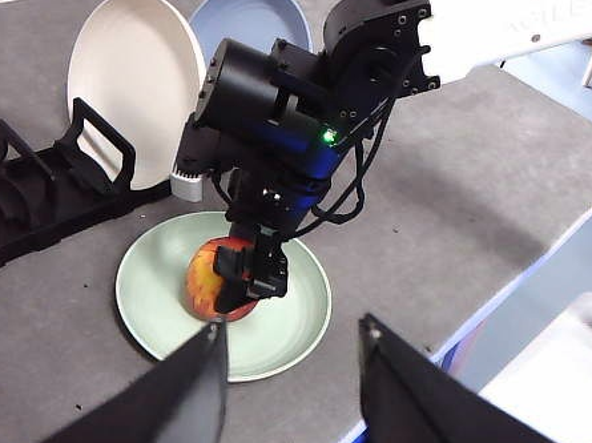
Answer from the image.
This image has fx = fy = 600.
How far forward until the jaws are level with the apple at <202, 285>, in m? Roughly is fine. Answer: 0.35 meters
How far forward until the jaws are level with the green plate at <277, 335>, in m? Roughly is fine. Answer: 0.38 meters
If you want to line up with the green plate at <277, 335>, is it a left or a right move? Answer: left
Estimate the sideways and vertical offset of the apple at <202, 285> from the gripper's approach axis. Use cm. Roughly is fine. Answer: 8 centimeters left / 16 centimeters down
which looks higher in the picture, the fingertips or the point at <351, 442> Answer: the fingertips
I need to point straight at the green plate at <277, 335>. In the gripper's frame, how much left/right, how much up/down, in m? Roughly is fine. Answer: 0.02 meters left / 0.23 meters down
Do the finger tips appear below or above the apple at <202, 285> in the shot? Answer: below
